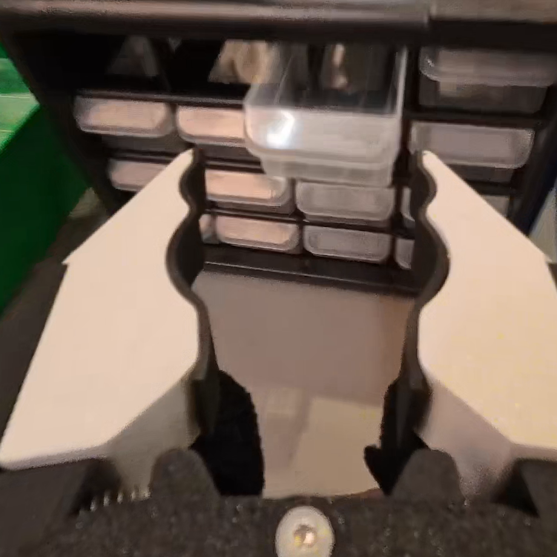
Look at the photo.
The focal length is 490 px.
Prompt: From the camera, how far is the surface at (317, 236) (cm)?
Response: 30.9 cm

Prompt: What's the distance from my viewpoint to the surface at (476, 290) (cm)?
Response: 8.4 cm

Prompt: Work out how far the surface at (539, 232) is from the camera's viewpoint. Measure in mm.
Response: 354 mm

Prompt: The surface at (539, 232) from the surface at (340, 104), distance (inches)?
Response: 9.2 in

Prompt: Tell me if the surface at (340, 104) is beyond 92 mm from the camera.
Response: yes

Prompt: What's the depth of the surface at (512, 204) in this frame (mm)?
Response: 241 mm

